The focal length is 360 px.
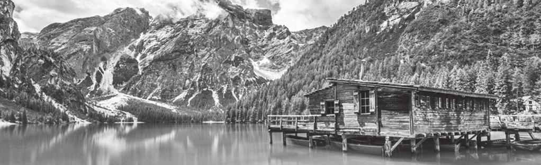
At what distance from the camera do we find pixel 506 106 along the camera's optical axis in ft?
214

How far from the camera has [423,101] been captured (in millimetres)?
30938

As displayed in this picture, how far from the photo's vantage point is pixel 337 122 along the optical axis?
35.3m

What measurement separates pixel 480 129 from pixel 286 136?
2110cm

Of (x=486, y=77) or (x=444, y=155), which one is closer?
(x=444, y=155)

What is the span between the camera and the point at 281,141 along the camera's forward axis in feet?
161

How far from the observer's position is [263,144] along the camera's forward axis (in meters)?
45.6

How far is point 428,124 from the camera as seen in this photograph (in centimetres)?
3122

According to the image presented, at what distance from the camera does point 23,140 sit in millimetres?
53000

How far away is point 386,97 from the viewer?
3166 cm

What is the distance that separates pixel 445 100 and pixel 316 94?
12646 millimetres

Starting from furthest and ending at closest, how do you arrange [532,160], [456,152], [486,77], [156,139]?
[486,77] → [156,139] → [456,152] → [532,160]

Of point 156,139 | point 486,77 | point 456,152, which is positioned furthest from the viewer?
point 486,77

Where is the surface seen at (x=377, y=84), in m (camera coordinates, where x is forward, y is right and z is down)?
(31.05, 9.18, 0.18)

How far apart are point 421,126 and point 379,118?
11.1 ft

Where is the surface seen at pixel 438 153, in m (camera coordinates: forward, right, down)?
(32.72, 15.17, 6.35)

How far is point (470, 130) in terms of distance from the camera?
36.1 m

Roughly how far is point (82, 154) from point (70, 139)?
24.8m

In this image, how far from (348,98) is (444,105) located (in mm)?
8655

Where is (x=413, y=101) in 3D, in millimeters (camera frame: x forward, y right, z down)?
(29984, 11797, 1532)

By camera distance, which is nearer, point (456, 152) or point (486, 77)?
point (456, 152)

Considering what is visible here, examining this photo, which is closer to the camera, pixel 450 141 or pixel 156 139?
pixel 450 141

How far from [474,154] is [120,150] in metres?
35.4
